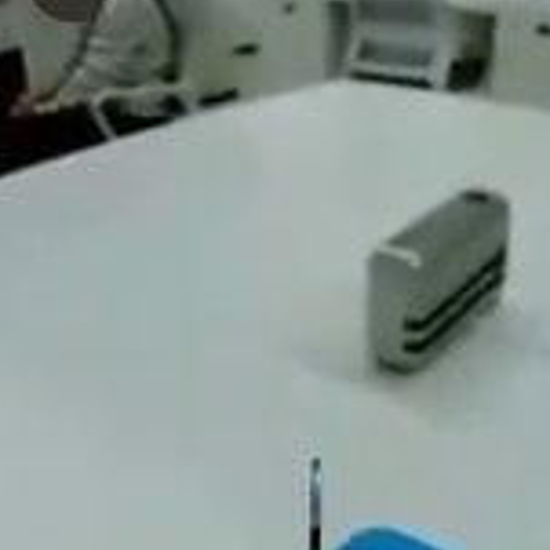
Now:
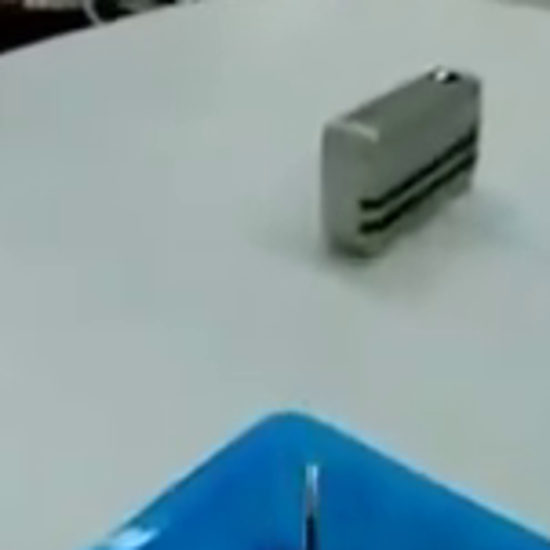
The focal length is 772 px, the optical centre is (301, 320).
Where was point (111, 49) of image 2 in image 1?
[131, 164]
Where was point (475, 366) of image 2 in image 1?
[520, 473]
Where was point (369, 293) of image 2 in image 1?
[416, 410]
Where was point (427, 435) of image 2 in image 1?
[483, 540]
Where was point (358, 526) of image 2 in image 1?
out of view
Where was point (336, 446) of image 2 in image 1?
out of view
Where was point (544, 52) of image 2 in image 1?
out of view
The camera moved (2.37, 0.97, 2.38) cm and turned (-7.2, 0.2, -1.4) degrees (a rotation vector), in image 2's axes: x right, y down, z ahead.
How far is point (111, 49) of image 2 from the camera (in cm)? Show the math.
In image 1: (131, 164)
Lens distortion: too large to triangulate
Depth ≈ 72.0 cm
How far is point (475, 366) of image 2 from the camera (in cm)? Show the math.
In image 1: (520, 473)
Lens distortion: too large to triangulate
Depth ≈ 31.1 cm
